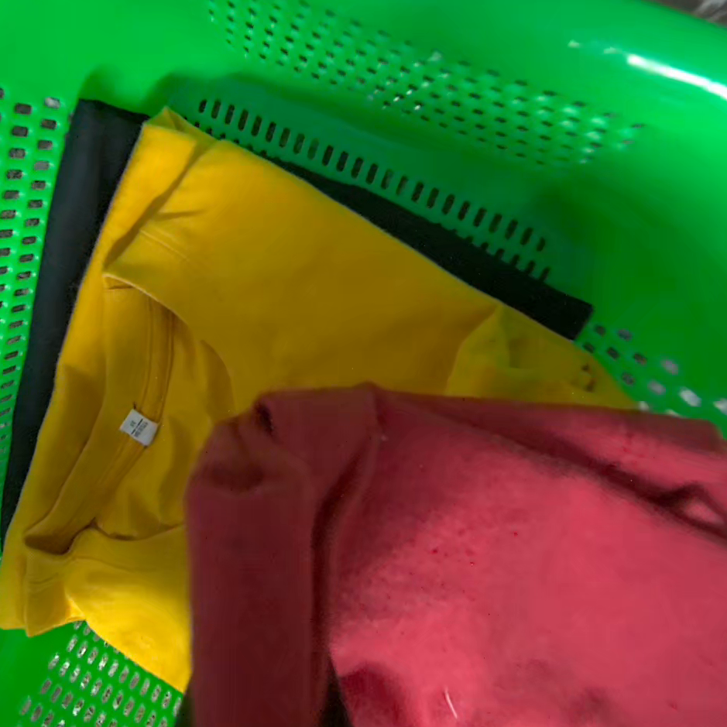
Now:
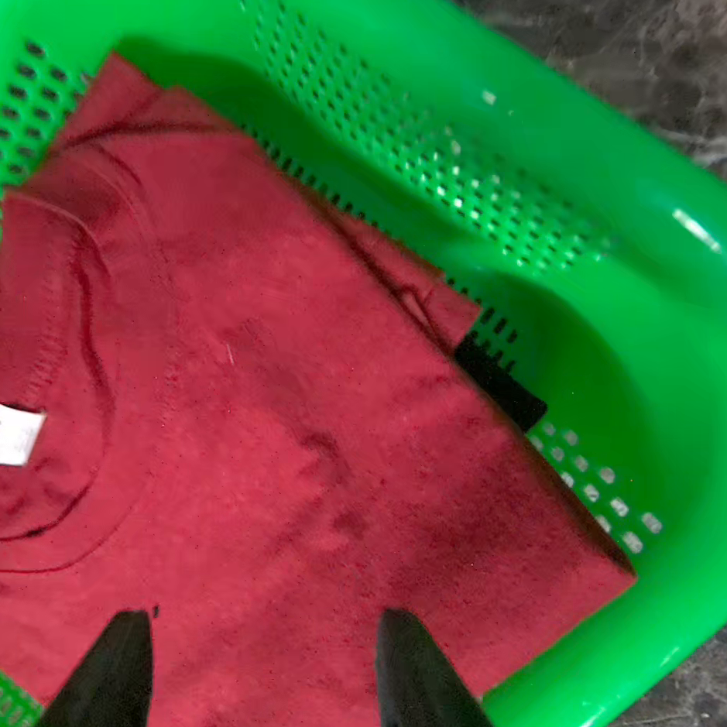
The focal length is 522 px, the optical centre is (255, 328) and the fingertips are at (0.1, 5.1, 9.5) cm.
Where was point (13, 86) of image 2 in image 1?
out of view
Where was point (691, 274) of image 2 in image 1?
[726, 138]
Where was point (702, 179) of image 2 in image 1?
[720, 36]
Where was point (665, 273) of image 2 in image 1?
[698, 146]
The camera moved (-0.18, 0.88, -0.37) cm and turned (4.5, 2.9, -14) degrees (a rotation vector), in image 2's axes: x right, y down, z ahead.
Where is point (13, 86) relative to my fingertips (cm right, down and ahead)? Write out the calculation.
Same point in image 1: out of view, so can't triangulate
Depth by eye ≈ 17.9 cm
Right of the camera ≈ -8.3 cm
Down from the camera ≈ -7.8 cm
From the fingertips = (right, down, depth) − fingertips = (-8.3, -7.8, 17.9) − (0.1, 5.1, 9.5) = (-8.4, -12.9, 8.4) cm
Would closing now pinch that exact spot? no
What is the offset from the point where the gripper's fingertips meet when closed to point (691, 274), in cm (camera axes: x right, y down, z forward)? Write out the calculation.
Same point in image 1: (726, 138)
Lens distortion: small, but non-square pixels can throw off triangulation
Depth by eye ≈ 12.2 cm
Right of the camera = (x − centre x) × depth ÷ focal length = (691 − 255) × 12.2 ÷ 522 = 10.2 cm
Down from the camera = (y − centre y) × depth ÷ focal length = (274 − 328) × 12.2 ÷ 522 = -1.3 cm
From the fingertips = (right, down, depth) − fingertips = (10.2, -1.3, 12.2) − (0.1, 5.1, 9.5) = (10.1, -6.4, 2.7) cm
Would closing now pinch that exact spot? no
